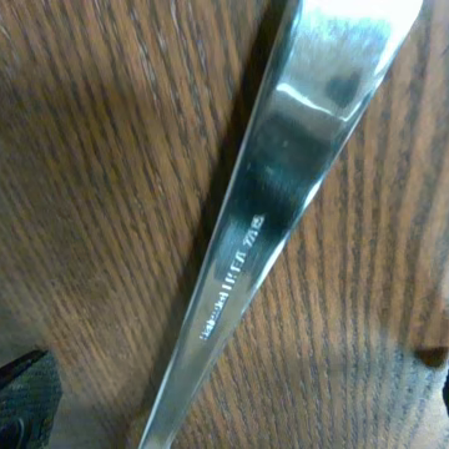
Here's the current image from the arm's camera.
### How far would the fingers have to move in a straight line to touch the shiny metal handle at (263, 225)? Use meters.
0.038

